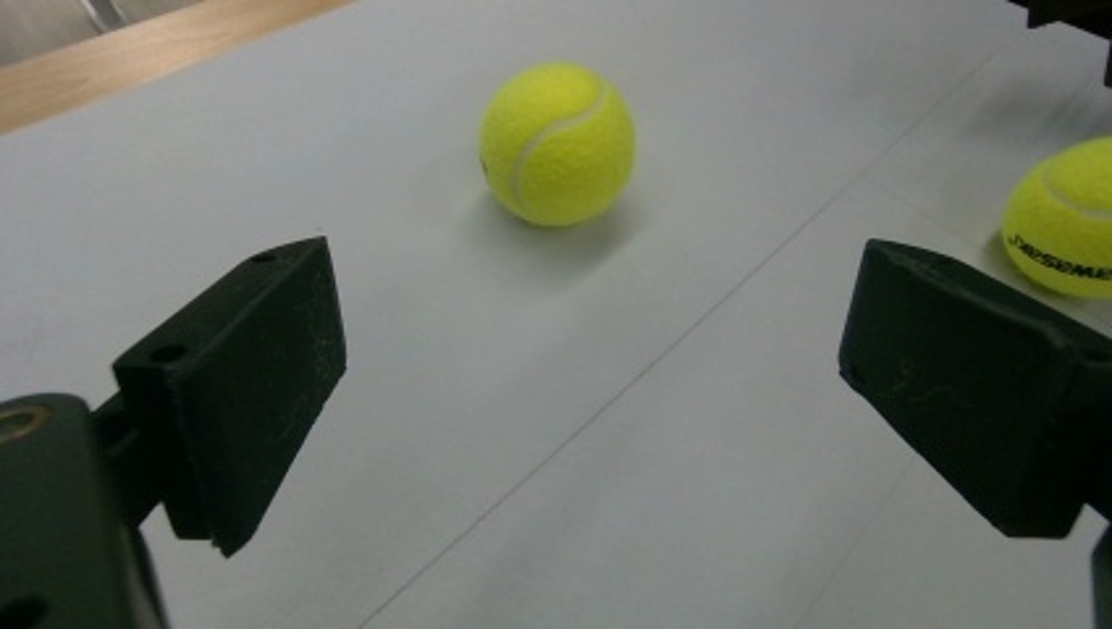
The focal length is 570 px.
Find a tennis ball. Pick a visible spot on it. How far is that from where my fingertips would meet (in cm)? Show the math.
Where the fingertips would meet: pixel (581, 289), depth ≈ 10.8 cm
Tennis ball: pixel (557, 124), depth ≈ 21.3 cm
Ahead = object depth - fingertip depth = 21.3 - 10.8 = 10.5 cm
Right of the fingertips ≈ -0.4 cm
Down from the fingertips ≈ -6.7 cm
Distance = √(ahead² + right² + down²) = √(10.5² + (-0.4)² + (-6.7)²) = 12.5 cm
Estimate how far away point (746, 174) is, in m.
0.290
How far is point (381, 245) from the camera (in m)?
0.250
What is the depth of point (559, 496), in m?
0.194
